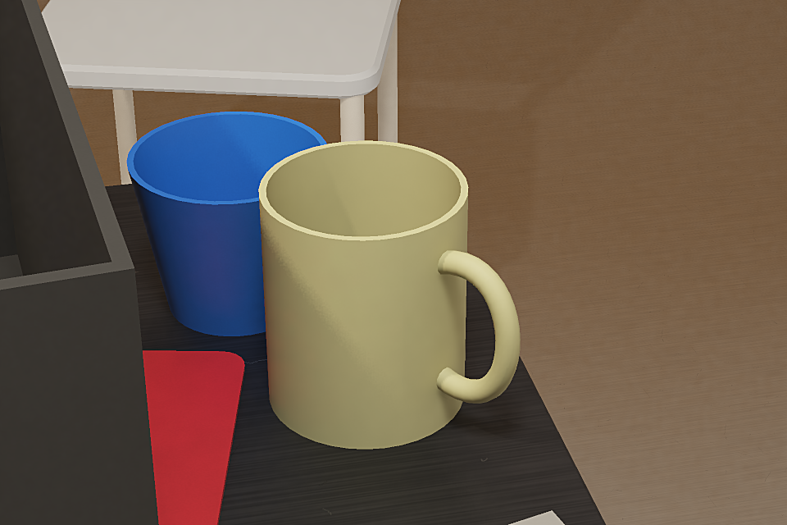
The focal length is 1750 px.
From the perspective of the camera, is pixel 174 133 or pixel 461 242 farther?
pixel 174 133

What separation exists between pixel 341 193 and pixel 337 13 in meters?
1.433

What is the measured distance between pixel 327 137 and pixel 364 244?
2226 millimetres

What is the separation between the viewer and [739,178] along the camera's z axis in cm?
276.7

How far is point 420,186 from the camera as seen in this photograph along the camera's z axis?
756 mm

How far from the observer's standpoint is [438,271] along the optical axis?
0.704m

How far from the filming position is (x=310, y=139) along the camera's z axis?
81.7cm

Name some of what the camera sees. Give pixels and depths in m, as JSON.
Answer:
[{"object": "cup", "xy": [211, 234], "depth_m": 0.769}]

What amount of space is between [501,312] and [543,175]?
6.896ft

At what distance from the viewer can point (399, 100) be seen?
3.018 metres

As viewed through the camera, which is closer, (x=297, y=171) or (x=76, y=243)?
(x=76, y=243)

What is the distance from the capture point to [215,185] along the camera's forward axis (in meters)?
0.844

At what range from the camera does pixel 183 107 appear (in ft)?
9.834

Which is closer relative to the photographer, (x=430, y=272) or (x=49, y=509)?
(x=49, y=509)

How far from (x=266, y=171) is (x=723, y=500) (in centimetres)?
135.3

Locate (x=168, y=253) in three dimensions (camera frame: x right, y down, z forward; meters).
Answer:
(-0.101, -0.004, 0.789)

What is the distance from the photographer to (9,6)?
64.4 cm

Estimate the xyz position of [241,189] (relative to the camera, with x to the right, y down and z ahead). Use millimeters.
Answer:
(-74, -35, 847)
